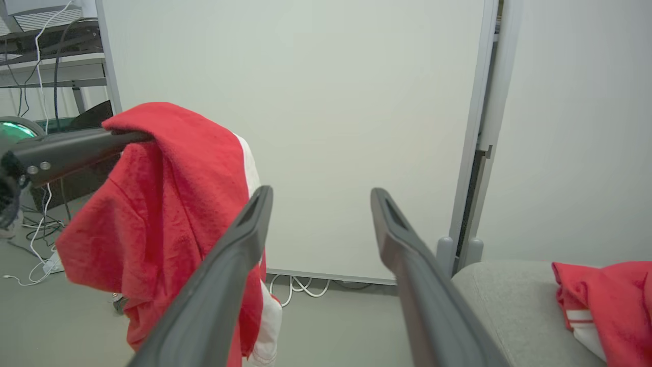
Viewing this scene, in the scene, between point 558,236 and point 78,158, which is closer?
point 78,158

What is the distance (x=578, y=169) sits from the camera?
588 mm

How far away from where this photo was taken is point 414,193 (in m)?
0.68

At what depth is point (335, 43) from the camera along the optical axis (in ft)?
1.92

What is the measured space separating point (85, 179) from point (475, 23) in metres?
2.05

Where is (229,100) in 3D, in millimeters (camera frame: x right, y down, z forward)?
(-254, -219, 670)

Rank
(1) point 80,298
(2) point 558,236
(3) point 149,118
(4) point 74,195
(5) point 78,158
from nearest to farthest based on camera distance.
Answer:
(5) point 78,158 → (3) point 149,118 → (2) point 558,236 → (1) point 80,298 → (4) point 74,195

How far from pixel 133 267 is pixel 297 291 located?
0.76m

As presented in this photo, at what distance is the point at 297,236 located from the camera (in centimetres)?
77.4

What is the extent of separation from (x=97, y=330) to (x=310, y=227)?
0.68m

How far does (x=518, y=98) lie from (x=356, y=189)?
1.447 ft

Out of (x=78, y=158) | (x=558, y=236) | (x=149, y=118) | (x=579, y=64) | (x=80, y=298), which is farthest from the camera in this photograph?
(x=80, y=298)

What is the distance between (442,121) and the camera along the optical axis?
60.7 cm

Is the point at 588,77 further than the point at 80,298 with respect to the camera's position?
No

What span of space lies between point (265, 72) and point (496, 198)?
0.69 metres

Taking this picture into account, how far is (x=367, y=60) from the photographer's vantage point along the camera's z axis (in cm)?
58.7

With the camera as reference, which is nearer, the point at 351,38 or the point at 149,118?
the point at 149,118

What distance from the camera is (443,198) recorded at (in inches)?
26.32

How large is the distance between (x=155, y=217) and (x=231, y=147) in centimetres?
7.9

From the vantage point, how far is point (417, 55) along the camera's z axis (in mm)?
568

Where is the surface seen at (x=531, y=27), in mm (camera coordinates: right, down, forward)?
(448, -334, 512)

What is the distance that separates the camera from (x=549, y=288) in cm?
34.3

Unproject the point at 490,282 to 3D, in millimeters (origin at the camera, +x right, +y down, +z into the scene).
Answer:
(264, 159, 387)
